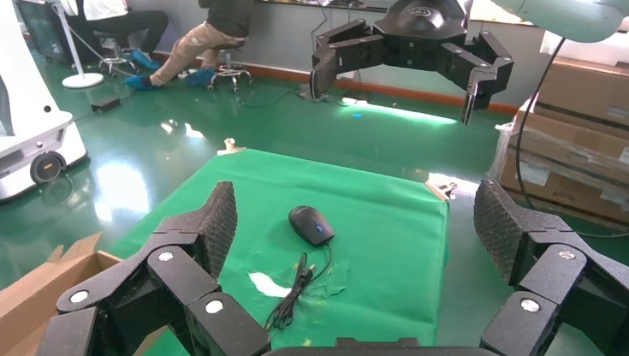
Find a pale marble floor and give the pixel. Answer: There isn't a pale marble floor in this view.
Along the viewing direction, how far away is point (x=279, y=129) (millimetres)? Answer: The depth of point (x=279, y=129) is 2733 millimeters.
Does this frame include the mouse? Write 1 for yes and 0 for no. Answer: 1
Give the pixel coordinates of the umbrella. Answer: This photo doesn't show any umbrella.
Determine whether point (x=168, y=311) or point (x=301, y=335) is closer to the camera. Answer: Comparing point (x=168, y=311) and point (x=301, y=335), the smaller distance from the camera belongs to point (x=168, y=311).
